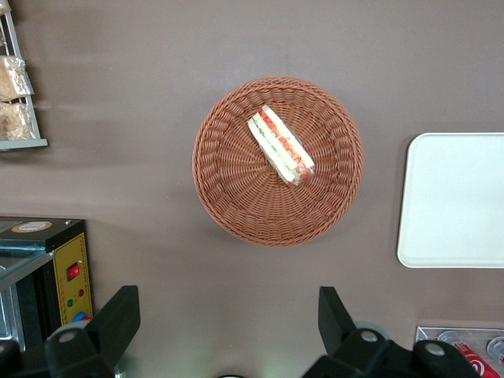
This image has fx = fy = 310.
Query: Counting everything to the gripper's left as seen by the camera, is the sandwich one of the things counted?
Result: no
Query: If the gripper swept sideways toward the sandwich, which of its sides, left or right, would the gripper reach last, as seen from the camera?
Result: right
